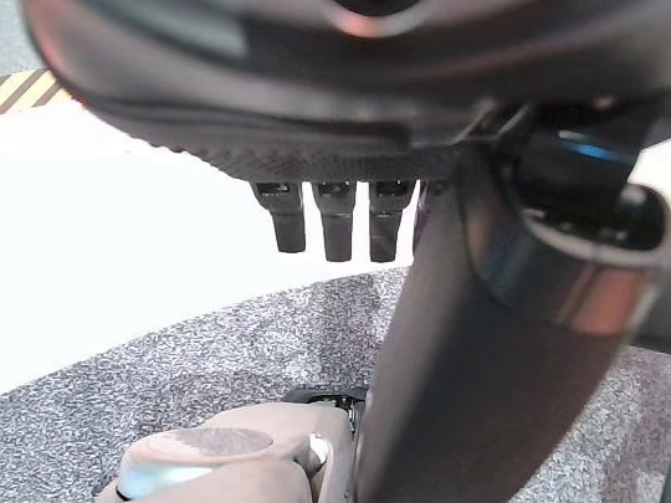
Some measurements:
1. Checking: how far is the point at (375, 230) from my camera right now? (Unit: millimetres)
Roughly 179 mm
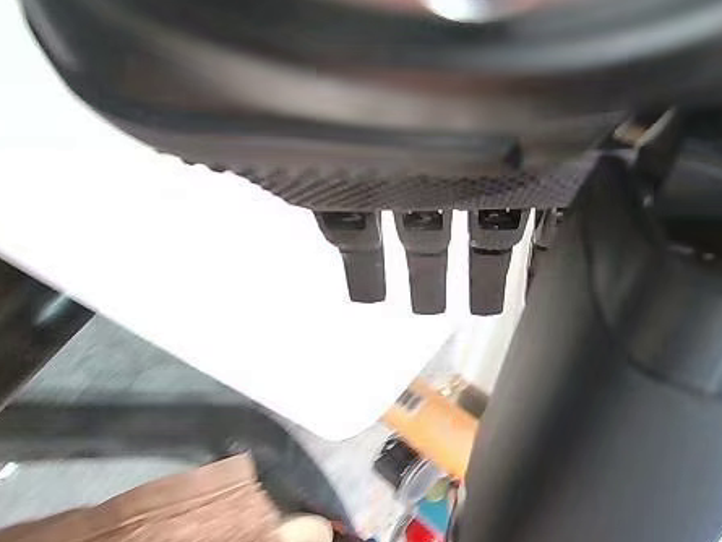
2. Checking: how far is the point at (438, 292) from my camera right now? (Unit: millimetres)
Roughly 180 mm
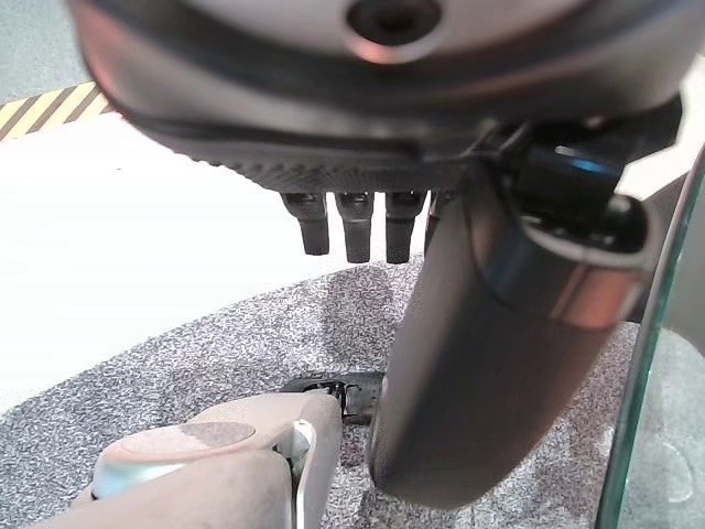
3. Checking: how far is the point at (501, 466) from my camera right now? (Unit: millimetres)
Roughly 70 mm
